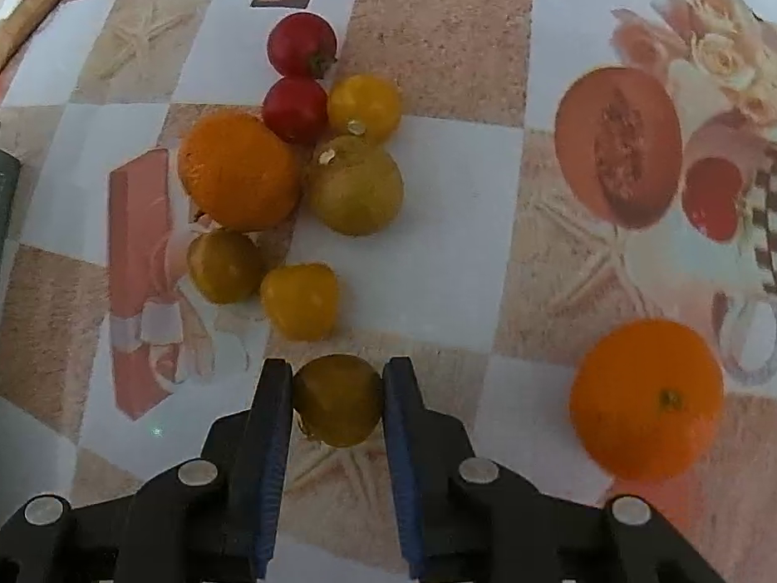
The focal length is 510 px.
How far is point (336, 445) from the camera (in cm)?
11.9
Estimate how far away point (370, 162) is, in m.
0.130
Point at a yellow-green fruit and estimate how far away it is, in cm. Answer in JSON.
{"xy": [353, 176], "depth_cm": 12.9}
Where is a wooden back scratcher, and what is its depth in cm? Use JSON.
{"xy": [12, 33], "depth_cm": 23.4}
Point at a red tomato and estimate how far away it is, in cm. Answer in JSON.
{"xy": [302, 41], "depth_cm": 15.2}
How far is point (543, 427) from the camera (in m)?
0.121
